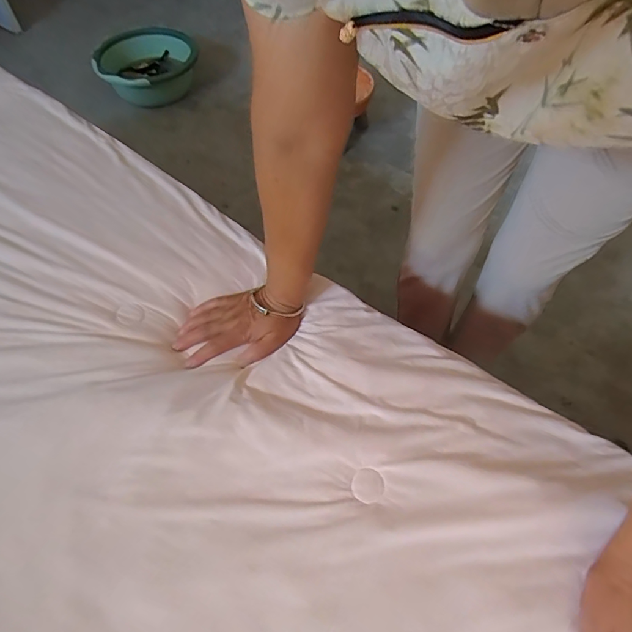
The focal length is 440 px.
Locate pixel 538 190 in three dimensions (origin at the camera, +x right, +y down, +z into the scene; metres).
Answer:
(0.296, -0.167, 0.583)

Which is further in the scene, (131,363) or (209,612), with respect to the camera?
(131,363)

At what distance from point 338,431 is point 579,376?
86.7cm

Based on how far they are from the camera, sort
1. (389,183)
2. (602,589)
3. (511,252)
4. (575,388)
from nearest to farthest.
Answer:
(602,589) < (511,252) < (575,388) < (389,183)

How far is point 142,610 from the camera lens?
37.3cm

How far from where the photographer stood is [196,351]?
0.56m

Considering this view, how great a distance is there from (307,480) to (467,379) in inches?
8.42

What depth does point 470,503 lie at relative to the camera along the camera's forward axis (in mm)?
425

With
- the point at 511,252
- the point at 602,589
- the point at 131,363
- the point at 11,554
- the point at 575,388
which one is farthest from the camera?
the point at 575,388

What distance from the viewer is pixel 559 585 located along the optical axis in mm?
389

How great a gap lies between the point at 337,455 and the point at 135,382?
9.76 inches

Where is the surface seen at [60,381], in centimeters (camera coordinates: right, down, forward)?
(-29.8, 7.6, 51.3)

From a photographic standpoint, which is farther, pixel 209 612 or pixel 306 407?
pixel 306 407

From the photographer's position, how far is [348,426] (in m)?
0.47

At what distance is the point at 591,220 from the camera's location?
0.55m

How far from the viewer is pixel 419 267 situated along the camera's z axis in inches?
27.54

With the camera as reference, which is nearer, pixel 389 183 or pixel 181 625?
pixel 181 625

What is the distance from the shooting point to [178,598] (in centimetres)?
37.7

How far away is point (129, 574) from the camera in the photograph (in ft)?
1.28

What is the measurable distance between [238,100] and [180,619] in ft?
5.38

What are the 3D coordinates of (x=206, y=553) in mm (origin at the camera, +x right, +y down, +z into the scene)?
(-99, 215, 396)

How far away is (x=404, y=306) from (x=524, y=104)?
588mm

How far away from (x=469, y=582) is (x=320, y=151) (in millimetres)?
411
